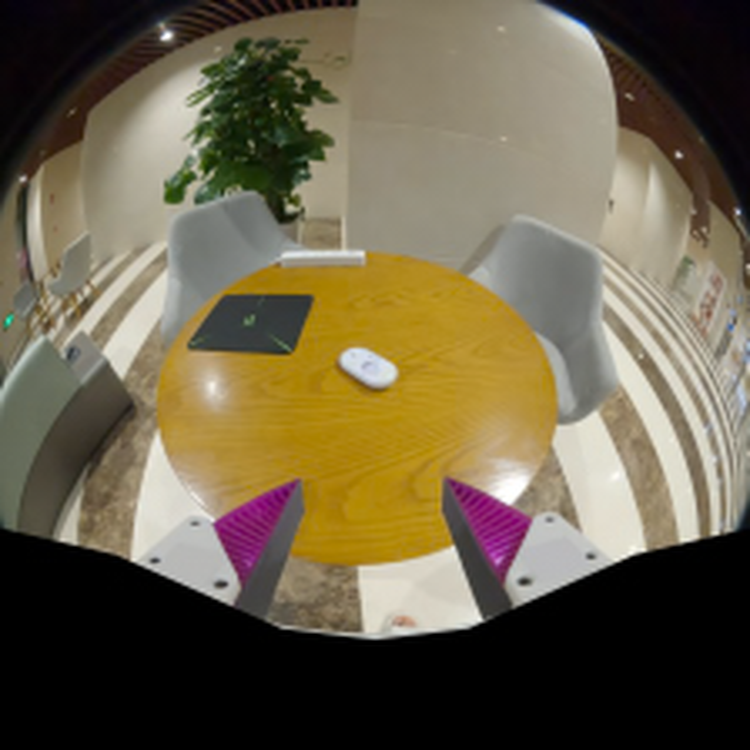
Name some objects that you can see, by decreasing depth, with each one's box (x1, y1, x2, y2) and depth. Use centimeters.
- gray chair: [161, 191, 301, 345], 107.7 cm
- gray chair: [472, 214, 619, 425], 104.1 cm
- white rectangular box: [281, 251, 365, 268], 74.7 cm
- black mouse pad: [188, 295, 311, 355], 57.6 cm

